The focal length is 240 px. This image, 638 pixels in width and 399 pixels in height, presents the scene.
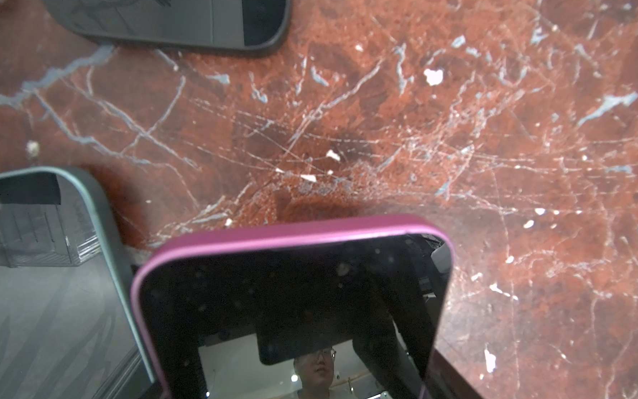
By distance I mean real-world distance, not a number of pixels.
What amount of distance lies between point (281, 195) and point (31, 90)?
3.40 inches

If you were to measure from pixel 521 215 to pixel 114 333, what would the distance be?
162 mm

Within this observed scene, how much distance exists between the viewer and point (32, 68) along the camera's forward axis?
74mm

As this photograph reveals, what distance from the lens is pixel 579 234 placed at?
0.10 m

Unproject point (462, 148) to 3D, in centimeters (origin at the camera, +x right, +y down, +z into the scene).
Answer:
(5.2, -1.7, 8.9)

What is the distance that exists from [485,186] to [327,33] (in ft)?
0.25

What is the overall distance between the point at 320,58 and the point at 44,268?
0.12m

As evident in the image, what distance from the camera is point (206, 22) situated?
73 millimetres

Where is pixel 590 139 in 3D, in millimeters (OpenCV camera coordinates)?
(99, -20, 92)

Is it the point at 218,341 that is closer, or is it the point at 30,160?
the point at 218,341

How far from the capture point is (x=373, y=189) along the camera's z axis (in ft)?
0.29

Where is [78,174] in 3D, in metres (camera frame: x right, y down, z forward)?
(-0.075, -0.007, 0.073)

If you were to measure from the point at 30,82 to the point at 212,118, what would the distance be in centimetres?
5.8

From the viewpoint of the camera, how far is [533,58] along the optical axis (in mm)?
85

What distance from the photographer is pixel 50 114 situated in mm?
77

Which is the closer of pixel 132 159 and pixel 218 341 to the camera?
pixel 218 341

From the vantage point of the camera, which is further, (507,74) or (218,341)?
(507,74)

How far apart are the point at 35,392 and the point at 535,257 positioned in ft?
0.68

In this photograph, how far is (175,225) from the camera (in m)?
0.09

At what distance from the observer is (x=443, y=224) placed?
3.68 inches

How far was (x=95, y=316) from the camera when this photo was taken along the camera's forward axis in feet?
0.29
